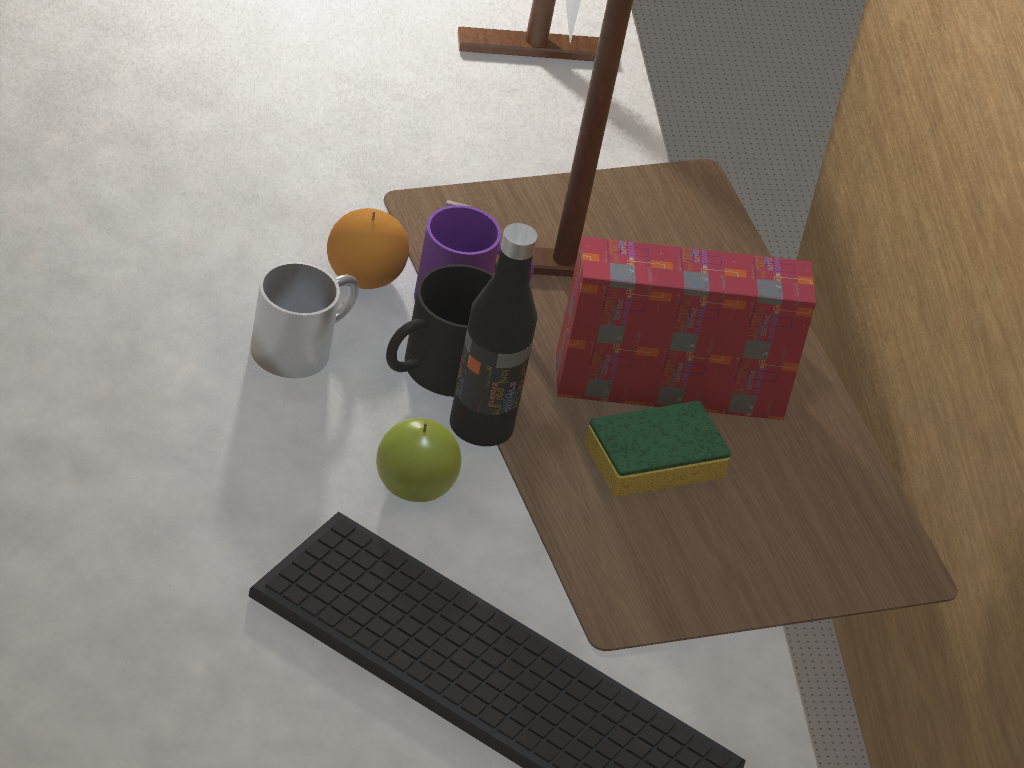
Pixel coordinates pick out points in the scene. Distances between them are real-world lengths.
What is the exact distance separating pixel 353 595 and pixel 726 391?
45.4 cm

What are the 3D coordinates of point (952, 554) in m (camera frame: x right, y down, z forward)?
(0.455, 0.176, 4.049)

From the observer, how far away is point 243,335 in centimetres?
364.4

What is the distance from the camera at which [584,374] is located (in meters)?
3.625

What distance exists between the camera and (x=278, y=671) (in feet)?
10.951

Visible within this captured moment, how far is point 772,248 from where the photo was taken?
495.2cm

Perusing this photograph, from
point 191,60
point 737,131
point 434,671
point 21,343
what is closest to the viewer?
point 434,671

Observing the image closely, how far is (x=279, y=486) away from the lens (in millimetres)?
3504

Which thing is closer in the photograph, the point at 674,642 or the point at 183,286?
the point at 674,642

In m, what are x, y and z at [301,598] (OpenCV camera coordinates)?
(-0.182, 0.185, 3.382)

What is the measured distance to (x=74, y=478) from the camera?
136.66 inches

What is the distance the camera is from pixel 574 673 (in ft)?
11.044

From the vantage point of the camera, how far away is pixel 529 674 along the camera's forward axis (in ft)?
11.015

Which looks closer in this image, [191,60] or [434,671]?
[434,671]

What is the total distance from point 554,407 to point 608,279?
152 mm

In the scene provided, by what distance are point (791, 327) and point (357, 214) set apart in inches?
16.84

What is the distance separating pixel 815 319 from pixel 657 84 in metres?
0.690

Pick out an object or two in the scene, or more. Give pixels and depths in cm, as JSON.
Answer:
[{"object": "box", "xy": [684, 327], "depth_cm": 358.8}, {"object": "mug", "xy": [298, 318], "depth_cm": 356.1}]
